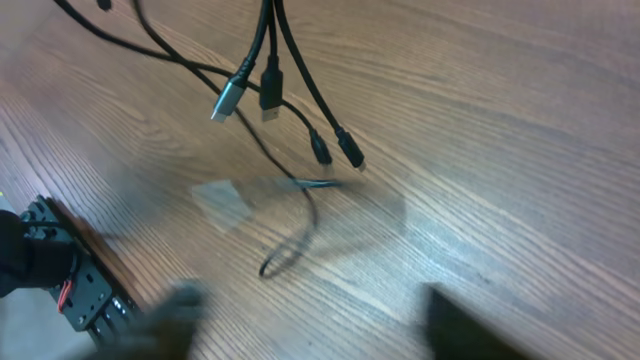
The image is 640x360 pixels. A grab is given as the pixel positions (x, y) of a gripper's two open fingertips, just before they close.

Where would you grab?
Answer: [[337, 164], [361, 140]]

